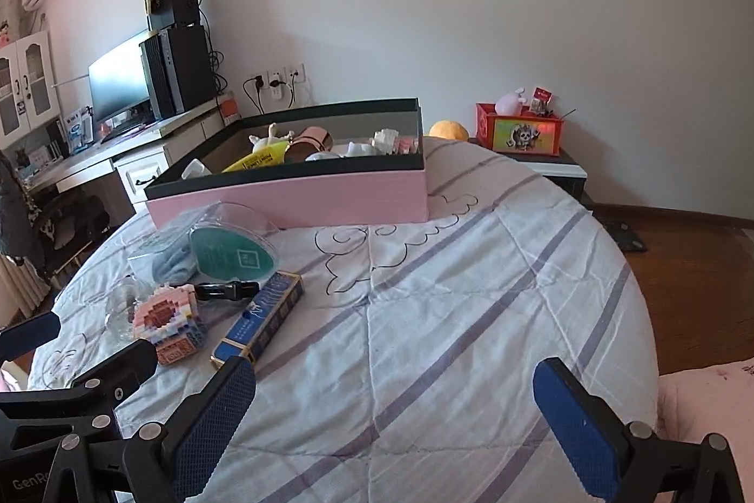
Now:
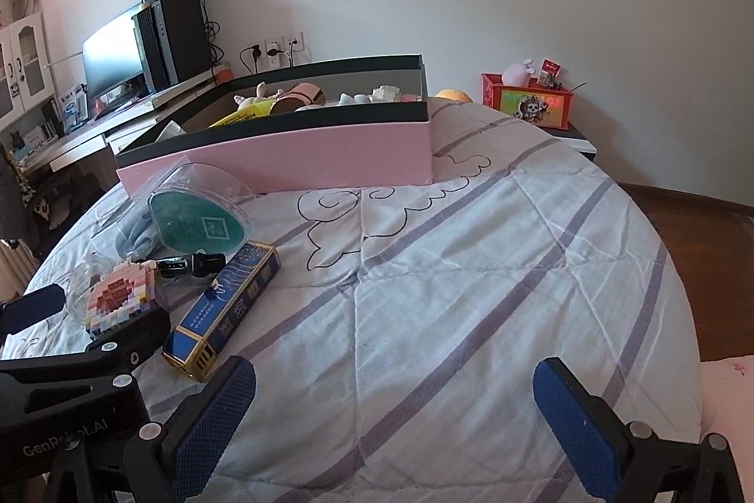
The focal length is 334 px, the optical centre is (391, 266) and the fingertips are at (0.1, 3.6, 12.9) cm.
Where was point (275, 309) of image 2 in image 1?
[303, 324]
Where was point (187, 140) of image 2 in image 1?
[213, 180]
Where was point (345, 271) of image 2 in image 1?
[358, 295]
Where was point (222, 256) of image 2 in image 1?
[256, 283]
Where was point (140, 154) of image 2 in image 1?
[168, 189]
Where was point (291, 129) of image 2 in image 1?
[307, 175]
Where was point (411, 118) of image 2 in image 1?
[409, 167]
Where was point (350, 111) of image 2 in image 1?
[358, 161]
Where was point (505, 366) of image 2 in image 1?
[483, 364]
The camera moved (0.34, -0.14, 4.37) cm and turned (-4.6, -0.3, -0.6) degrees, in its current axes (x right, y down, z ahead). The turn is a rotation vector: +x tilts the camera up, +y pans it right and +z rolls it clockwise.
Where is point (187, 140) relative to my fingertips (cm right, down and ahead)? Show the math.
Match in image 1: (213, 180)
Lens distortion: too large to triangulate
Estimated depth ≈ 20.7 cm
Right of the camera ≈ -15.7 cm
Down from the camera ≈ -9.7 cm
From the fingertips = (right, down, depth) - fingertips = (-15.7, -9.7, 20.7) - (0.1, 3.6, 12.9) = (-15.8, -13.3, 7.8) cm
Between the fingers? no
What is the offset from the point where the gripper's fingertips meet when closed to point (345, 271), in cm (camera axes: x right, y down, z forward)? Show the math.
Match in image 1: (358, 295)
Lens distortion: small
With the camera's turn undone = (358, 295) rotated by (4.6, 0.3, 0.6) degrees = (360, 268)
Parallax in x = 360 - 345 = 15 px
Pixels from centre = 360 - 391 = -31 px
Depth = (focal length * move right - pixels from centre * move ahead) / parallax = (334 * 0.34 - (-31) * 4.37) / 15 = (113.56 - (-135.47)) / 15 = 249.03 / 15 = 16.6 cm
Right of the camera = (x - centre x) * depth / focal length = (345 - 391) * 16.6 / 334 = -2.3 cm
Down from the camera = (y - centre y) * depth / focal length = (271 - 266) * 16.6 / 334 = 0.2 cm
From the fingertips = (right, down, depth) - fingertips = (-2.3, 0.2, 16.6) - (0.1, 3.6, 12.9) = (-2.4, -3.4, 3.7) cm
Between the fingers? no
